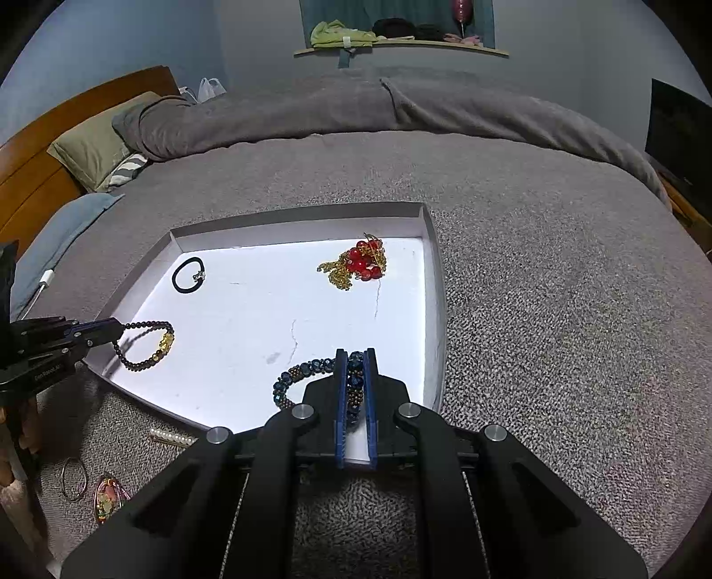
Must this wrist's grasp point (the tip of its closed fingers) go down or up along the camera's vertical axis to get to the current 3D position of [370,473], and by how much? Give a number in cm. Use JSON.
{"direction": "down", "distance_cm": 5.2}

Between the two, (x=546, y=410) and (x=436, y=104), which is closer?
(x=546, y=410)

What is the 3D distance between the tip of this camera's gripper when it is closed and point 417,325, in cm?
6.1

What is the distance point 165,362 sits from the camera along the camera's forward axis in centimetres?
17.7

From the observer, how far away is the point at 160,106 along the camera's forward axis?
0.752 metres

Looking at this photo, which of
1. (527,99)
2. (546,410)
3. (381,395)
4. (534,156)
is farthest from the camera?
(527,99)

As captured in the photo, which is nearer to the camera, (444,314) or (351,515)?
(351,515)

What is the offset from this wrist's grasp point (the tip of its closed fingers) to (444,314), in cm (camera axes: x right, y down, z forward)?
(4.8, -2.5, 1.1)

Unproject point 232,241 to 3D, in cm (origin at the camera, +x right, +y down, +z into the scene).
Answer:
(-12.9, -5.4, 27.0)

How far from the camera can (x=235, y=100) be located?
82.3cm

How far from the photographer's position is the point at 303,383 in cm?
15.4

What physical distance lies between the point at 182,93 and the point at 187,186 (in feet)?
5.024

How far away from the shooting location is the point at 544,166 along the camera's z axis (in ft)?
1.176

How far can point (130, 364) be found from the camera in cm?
17.5

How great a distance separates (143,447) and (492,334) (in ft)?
0.820

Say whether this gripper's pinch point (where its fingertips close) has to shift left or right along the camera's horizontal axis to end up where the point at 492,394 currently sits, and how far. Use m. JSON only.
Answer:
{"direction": "right", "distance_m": 0.078}

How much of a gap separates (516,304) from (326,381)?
5.97 inches

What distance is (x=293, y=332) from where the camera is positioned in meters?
0.184

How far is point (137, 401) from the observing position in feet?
0.490

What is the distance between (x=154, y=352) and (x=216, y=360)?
0.237 feet

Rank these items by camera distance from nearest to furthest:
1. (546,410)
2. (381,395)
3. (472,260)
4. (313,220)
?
(381,395) < (546,410) < (472,260) < (313,220)

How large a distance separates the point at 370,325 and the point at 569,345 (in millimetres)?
141

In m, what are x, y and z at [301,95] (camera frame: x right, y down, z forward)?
(-0.138, -0.531, 0.594)

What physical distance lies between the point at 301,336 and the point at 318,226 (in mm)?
109

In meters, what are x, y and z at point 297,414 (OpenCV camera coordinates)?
(-0.017, 0.037, 0.077)

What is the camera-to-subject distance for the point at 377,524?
0.093 m

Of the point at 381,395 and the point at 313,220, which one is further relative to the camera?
the point at 313,220
